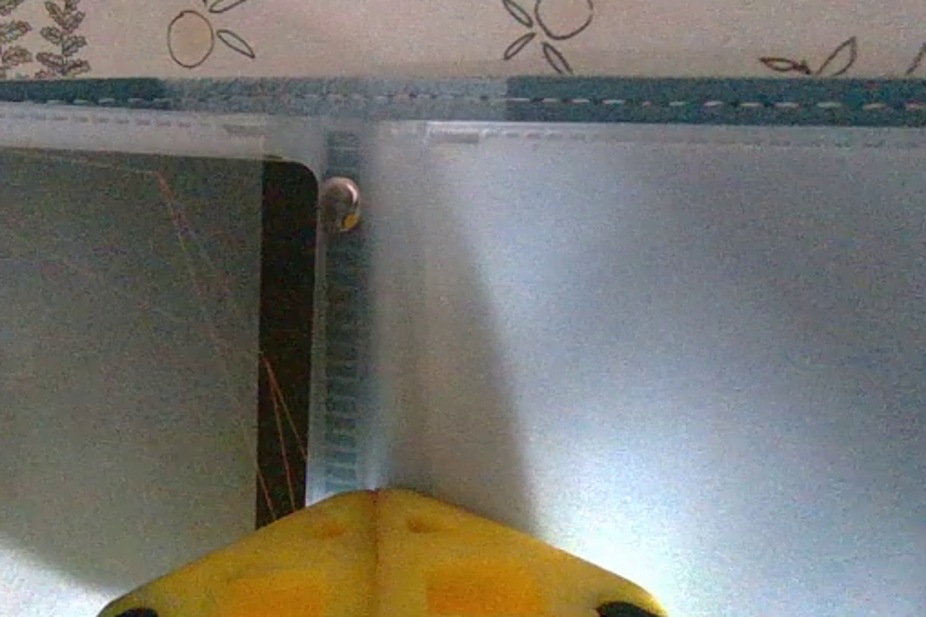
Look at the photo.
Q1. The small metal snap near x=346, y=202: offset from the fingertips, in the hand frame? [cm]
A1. Looks like 0.4 cm to the left, 4.3 cm up and 0.7 cm forward.

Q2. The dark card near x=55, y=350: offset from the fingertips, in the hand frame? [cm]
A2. Looks like 4.6 cm to the left, 1.6 cm up and 1.8 cm forward.

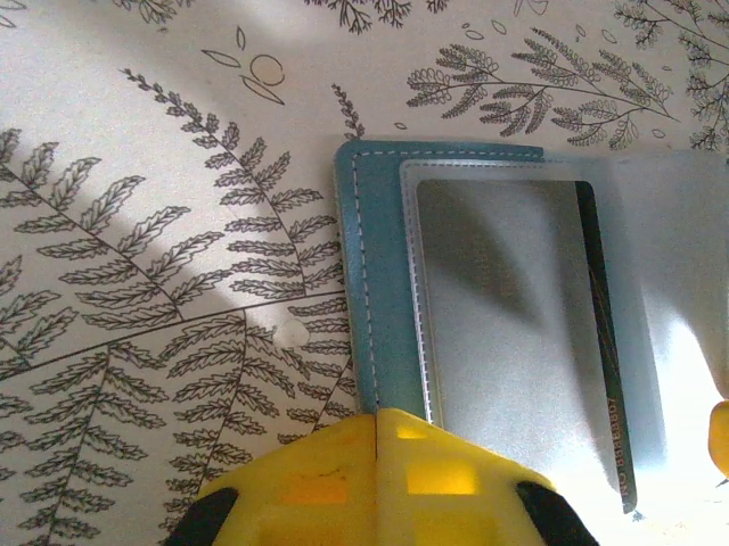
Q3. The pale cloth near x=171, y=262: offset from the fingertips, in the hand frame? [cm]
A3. Looks like 4.0 cm to the left, 3.7 cm up and 0.8 cm forward.

